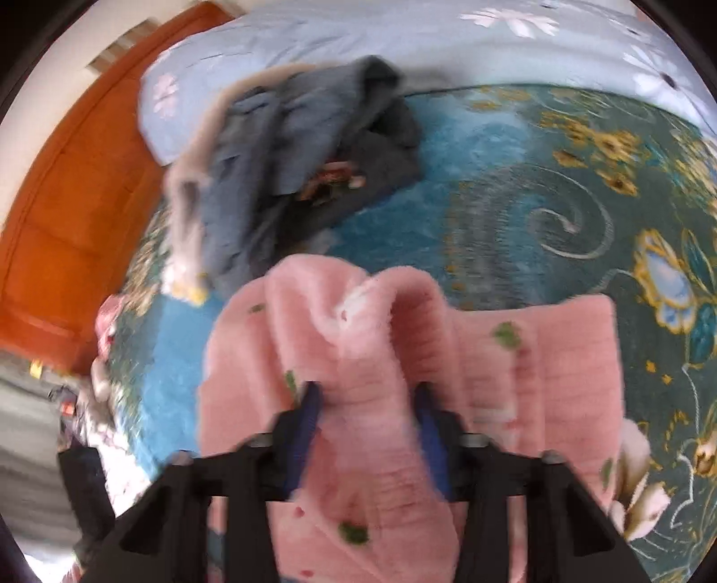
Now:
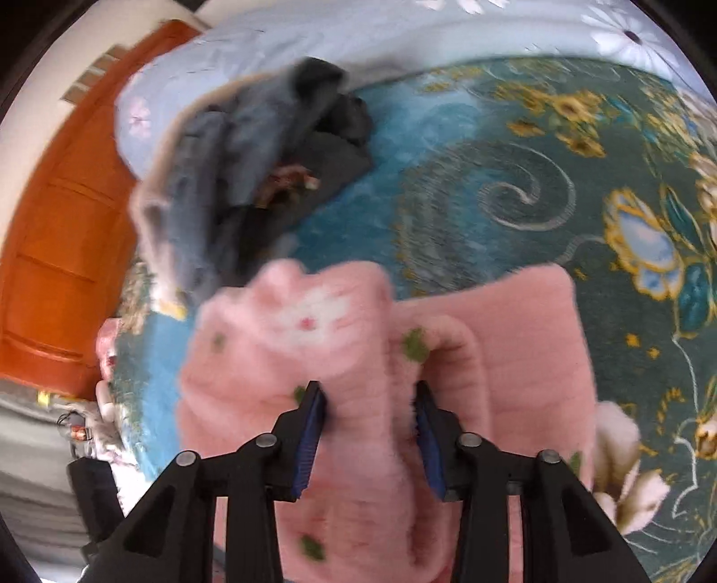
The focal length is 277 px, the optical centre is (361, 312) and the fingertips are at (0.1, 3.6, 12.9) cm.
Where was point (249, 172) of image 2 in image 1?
[301, 162]
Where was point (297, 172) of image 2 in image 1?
[344, 170]
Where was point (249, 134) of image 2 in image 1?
[306, 122]
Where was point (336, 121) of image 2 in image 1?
[389, 123]
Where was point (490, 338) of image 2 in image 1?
[547, 354]
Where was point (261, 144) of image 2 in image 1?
[318, 135]
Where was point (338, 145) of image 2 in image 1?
[388, 148]
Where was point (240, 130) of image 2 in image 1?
[297, 117]
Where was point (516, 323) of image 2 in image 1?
[570, 343]
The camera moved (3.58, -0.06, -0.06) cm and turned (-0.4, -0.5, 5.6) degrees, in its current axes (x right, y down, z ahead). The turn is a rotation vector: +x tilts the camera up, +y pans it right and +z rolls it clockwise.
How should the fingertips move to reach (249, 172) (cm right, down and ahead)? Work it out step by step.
Same point in image 1: (301, 162)
Lens distortion: too large to triangulate
Depth ≈ 20.6 cm
Right of the camera ≈ -9.8 cm
Down from the camera ≈ -12.2 cm
Offset = (right, down, depth) - fingertips = (-9.8, -12.2, 20.6) - (0.1, 3.6, 12.9) = (-9.9, -15.8, 7.7) cm
If I closed now, would that point be between the fingertips? no
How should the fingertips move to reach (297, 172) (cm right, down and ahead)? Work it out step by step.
Same point in image 1: (344, 170)
Lens distortion: too large to triangulate
Depth ≈ 24.4 cm
Right of the camera ≈ -6.3 cm
Down from the camera ≈ -13.8 cm
Offset = (right, down, depth) - fingertips = (-6.3, -13.8, 24.4) - (0.1, 3.6, 12.9) = (-6.4, -17.4, 11.5) cm
If I closed now, would that point be between the fingertips? no
